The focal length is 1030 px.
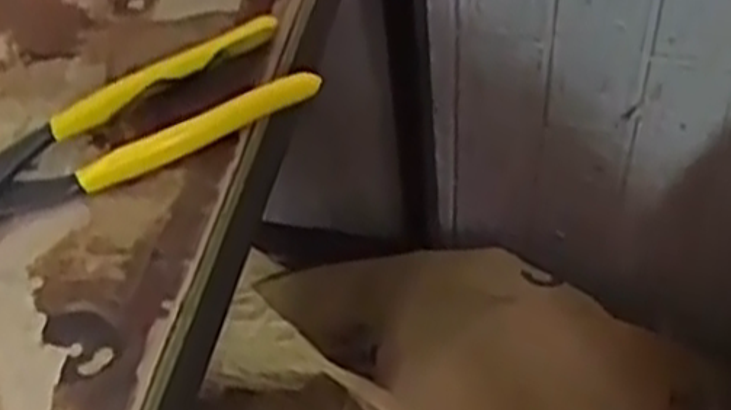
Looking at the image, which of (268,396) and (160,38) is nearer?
(160,38)

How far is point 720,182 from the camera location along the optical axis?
0.845 metres

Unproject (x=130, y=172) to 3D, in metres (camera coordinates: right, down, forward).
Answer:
(-0.095, -0.013, 0.416)

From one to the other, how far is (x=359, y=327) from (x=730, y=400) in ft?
1.361

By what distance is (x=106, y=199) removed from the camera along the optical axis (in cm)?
41.6

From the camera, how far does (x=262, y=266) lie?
103.5cm

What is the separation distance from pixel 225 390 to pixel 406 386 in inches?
8.35

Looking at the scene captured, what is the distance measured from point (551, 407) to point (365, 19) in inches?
15.71

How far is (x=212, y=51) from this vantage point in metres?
0.446

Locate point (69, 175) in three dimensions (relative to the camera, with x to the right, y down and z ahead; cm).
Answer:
(-12.2, -1.2, 42.3)

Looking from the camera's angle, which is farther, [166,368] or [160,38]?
[160,38]

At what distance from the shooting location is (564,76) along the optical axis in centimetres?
78.5

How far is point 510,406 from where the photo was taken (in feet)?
3.078

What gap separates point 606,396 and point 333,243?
11.77 inches

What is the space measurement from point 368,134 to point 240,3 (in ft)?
1.446

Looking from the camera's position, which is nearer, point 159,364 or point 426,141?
point 159,364

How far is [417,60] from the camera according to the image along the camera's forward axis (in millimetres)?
825

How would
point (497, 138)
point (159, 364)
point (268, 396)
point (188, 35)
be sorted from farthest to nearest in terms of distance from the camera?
point (497, 138) → point (268, 396) → point (188, 35) → point (159, 364)

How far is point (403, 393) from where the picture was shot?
932mm

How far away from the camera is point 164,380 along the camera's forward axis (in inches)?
14.82

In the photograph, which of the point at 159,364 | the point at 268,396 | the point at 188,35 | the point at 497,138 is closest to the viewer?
the point at 159,364

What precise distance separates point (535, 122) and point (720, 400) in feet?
1.261

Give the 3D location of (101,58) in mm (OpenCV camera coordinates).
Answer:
(-121, -67, 468)
